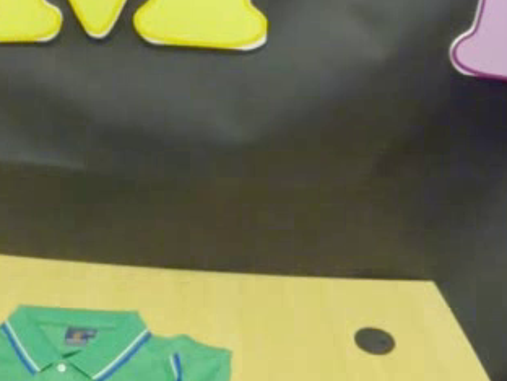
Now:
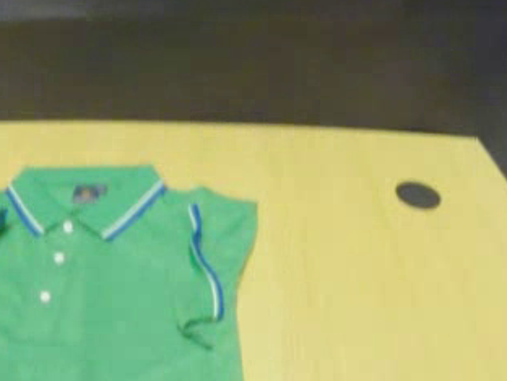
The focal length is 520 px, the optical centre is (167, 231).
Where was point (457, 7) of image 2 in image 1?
[422, 165]
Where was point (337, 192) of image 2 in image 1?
[302, 338]
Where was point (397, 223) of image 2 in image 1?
[354, 367]
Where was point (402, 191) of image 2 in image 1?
[360, 336]
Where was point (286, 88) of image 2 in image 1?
[260, 238]
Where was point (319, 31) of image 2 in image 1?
[294, 190]
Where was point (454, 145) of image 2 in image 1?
[411, 291]
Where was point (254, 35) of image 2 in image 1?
[235, 192]
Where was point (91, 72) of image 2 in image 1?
[83, 216]
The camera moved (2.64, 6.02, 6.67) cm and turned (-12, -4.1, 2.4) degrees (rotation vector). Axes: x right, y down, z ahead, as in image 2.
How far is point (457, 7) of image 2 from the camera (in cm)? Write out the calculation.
Match in image 1: (422, 165)
Lens distortion: too large to triangulate
Depth ≈ 47.1 cm
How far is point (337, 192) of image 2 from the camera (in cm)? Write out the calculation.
Match in image 1: (302, 338)
Lens distortion: too large to triangulate
Depth ≈ 56.1 cm
